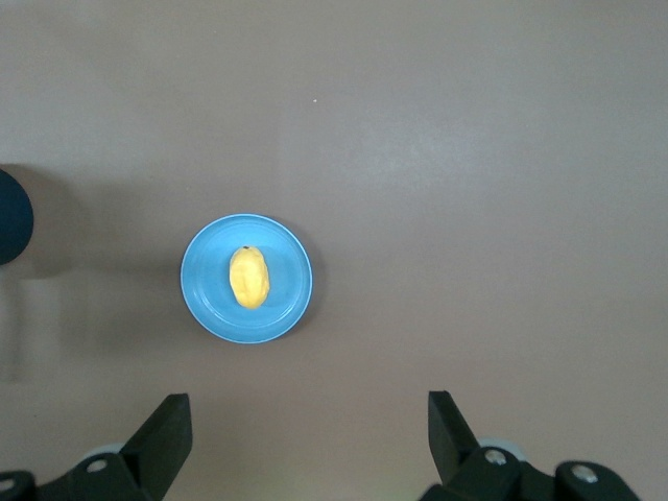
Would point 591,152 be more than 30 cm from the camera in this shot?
yes
